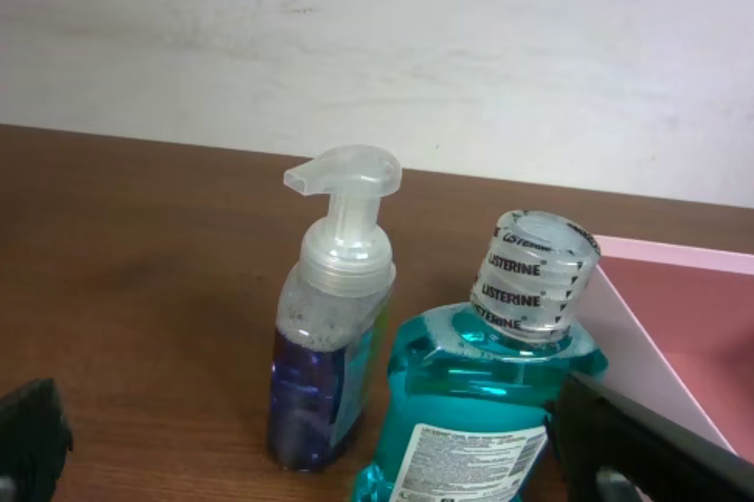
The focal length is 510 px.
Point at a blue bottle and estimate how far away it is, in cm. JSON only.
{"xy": [340, 278], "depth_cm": 21.4}
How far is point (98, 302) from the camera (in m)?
0.36
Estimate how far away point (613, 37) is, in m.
0.55
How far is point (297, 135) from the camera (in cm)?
61.3
